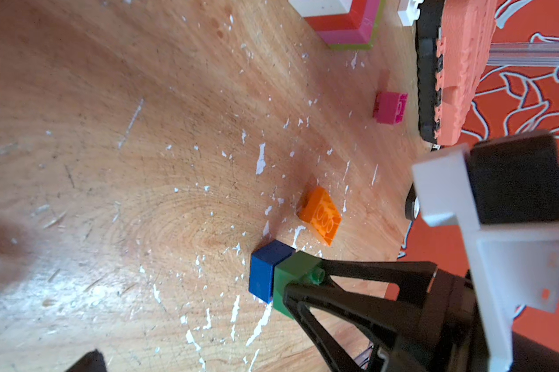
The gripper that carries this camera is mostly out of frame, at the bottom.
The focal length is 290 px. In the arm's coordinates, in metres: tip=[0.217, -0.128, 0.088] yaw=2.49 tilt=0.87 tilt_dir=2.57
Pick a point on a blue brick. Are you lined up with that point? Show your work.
Blue brick: pixel (275, 250)
Where the gripper would land if it went straight down: (126, 273)
Offset right in the picture: about 0.108 m
Offset up in the picture: about -0.036 m, ignoring height (the point only appears above the landing spot because of the viewpoint)
Picture right, in the arm's axes = (cos(yaw), sin(yaw)) = (cos(2.49), sin(2.49)) = (-0.795, 0.606)
Picture up, in the arm's axes = (-sin(yaw), cos(yaw)) = (-0.606, -0.795)
Move = offset right * picture right + offset up * picture up = 0.108 * (-0.795, 0.606) + (-0.036) * (-0.606, -0.795) = (-0.064, 0.094) m
New position = tip + move = (0.217, -0.128) + (-0.064, 0.094) = (0.153, -0.034) m
Distance to move = sqrt((-0.064)^2 + 0.094^2) = 0.114 m
Lined up (within 0.02 m)? 0.114 >= 0.02, so no
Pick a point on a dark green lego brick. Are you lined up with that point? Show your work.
Dark green lego brick: pixel (299, 269)
Where the gripper would land if it went straight down: (126, 273)
Offset right in the picture: about 0.104 m
Offset up in the picture: about -0.039 m
Picture right, in the arm's axes = (cos(yaw), sin(yaw)) = (cos(2.49), sin(2.49)) = (-0.795, 0.606)
Picture up, in the arm's axes = (-sin(yaw), cos(yaw)) = (-0.606, -0.795)
Move = offset right * picture right + offset up * picture up = 0.104 * (-0.795, 0.606) + (-0.039) * (-0.606, -0.795) = (-0.059, 0.094) m
New position = tip + move = (0.217, -0.128) + (-0.059, 0.094) = (0.158, -0.034) m
Distance to move = sqrt((-0.059)^2 + 0.094^2) = 0.111 m
Lined up (within 0.02 m)? 0.111 >= 0.02, so no
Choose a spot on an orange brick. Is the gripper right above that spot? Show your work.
Orange brick: pixel (319, 212)
Where the gripper would land if it went straight down: (126, 273)
Offset right in the picture: about 0.169 m
Offset up in the picture: about -0.027 m, ignoring height (the point only appears above the landing spot because of the viewpoint)
Picture right, in the arm's axes = (cos(yaw), sin(yaw)) = (cos(2.49), sin(2.49)) = (-0.795, 0.606)
Picture up, in the arm's axes = (-sin(yaw), cos(yaw)) = (-0.606, -0.795)
Move = offset right * picture right + offset up * picture up = 0.169 * (-0.795, 0.606) + (-0.027) * (-0.606, -0.795) = (-0.118, 0.124) m
New position = tip + move = (0.217, -0.128) + (-0.118, 0.124) = (0.099, -0.004) m
Distance to move = sqrt((-0.118)^2 + 0.124^2) = 0.171 m
Lined up (within 0.02 m)? 0.171 >= 0.02, so no
